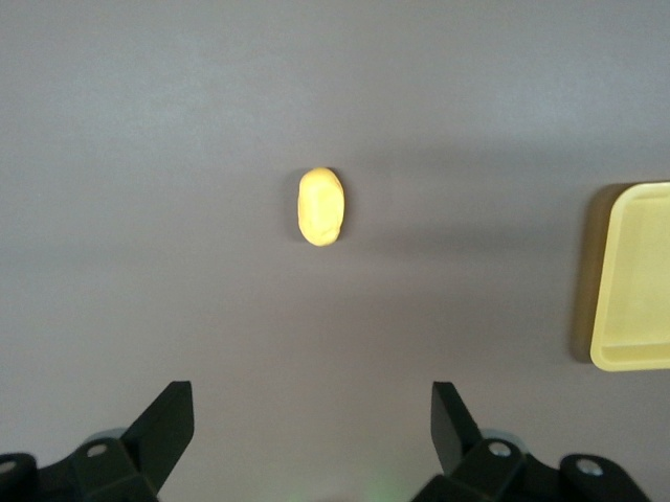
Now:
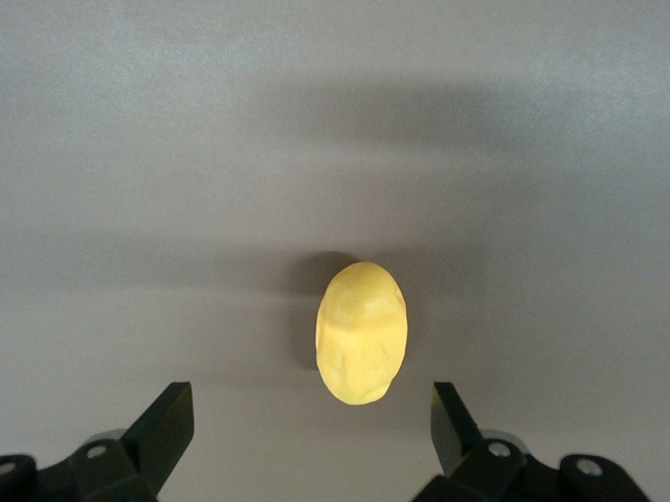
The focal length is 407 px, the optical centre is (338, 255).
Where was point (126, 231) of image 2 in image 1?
[207, 164]
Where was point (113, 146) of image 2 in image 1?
[202, 121]
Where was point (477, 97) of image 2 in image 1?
[374, 85]
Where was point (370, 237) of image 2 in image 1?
[329, 160]
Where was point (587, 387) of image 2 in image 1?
[463, 246]
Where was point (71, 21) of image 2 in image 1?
[186, 65]
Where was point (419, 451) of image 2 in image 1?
[371, 293]
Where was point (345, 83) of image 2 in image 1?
[310, 83]
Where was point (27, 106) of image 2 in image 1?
[164, 104]
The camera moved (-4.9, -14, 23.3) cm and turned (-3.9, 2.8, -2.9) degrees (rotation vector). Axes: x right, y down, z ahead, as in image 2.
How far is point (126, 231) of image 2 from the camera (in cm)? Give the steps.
In image 1: (207, 164)
Lens distortion: small
Without the rotation = (207, 164) rotated by (3.9, -2.8, 2.9) degrees = (188, 125)
Disparity in y = 125 - 231 = -106 px
Pixels from centre = 125 - 255 = -130 px
Depth = (focal length * move down - pixels from centre * move ahead) / disparity = (407 * (-14) - (-130) * 23.3) / (-106) = (-5698 - (-3029)) / (-106) = -2669 / (-106) = 25.2 cm
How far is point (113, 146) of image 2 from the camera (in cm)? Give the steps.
In image 1: (202, 121)
Lens distortion: small
Without the rotation = (202, 121) rotated by (3.9, -2.8, 2.9) degrees = (184, 79)
Disparity in x = 184 - 113 = 71 px
Pixels from centre = 184 - 338 = -154 px
Depth = (focal length * move right - pixels from centre * move ahead) / disparity = (407 * (-4.9) - (-154) * 23.3) / 71 = (-1994.3 - (-3588.2)) / 71 = 1593.9 / 71 = 22.4 cm
